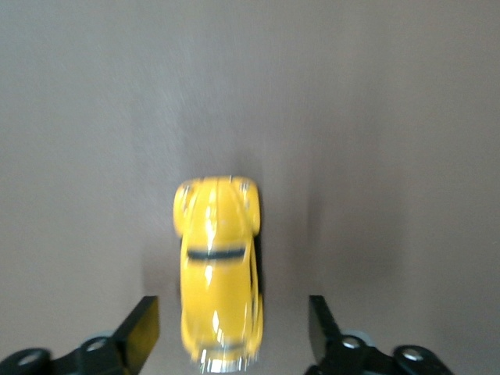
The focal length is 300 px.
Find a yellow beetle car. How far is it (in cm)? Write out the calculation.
Pixel: (216, 208)
Endpoints: (180, 275), (256, 273)
Size in pixels = √((256 - 180)² + (275 - 273)²) = 76 px
Real size ≈ 3.8 cm
Depth = focal length × real size / size in pixels = 300 × 3.8 / 76 = 15.0 cm
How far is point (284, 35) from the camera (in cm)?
16.9
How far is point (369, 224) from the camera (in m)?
0.177
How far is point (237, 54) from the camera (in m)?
0.169
